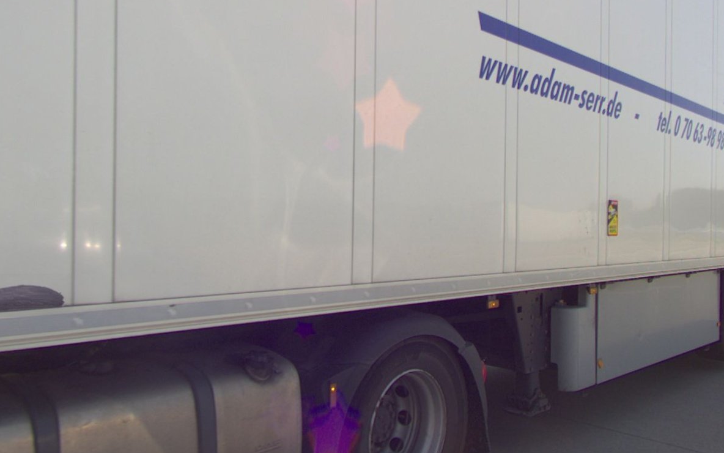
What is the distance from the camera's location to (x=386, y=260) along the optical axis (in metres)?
2.84

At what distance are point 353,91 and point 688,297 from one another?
4498 millimetres

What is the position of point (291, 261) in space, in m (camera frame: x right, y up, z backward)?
(-0.29, -0.13, -2.43)

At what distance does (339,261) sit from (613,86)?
286 cm

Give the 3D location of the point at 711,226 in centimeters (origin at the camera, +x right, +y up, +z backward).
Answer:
(329, 0, -604)

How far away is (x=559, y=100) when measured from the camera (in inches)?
155

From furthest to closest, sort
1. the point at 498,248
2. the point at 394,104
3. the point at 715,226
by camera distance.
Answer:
the point at 715,226, the point at 498,248, the point at 394,104

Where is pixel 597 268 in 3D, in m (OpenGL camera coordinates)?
(1.63, -0.28, -4.37)

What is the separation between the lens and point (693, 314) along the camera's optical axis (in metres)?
5.97

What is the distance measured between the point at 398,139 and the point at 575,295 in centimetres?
273

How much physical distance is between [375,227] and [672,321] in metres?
3.89

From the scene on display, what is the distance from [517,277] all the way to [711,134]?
3.53 m

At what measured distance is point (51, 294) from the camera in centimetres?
178

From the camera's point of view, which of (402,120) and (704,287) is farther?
(704,287)

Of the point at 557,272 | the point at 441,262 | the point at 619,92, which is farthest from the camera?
the point at 619,92

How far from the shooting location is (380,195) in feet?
9.28

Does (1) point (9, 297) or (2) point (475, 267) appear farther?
(2) point (475, 267)

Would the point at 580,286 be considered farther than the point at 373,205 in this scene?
Yes

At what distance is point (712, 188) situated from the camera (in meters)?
5.99

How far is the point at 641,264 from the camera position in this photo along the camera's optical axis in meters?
4.93

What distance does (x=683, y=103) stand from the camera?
215 inches

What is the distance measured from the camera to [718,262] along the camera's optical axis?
6.13 metres

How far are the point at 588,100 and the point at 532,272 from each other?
1348mm
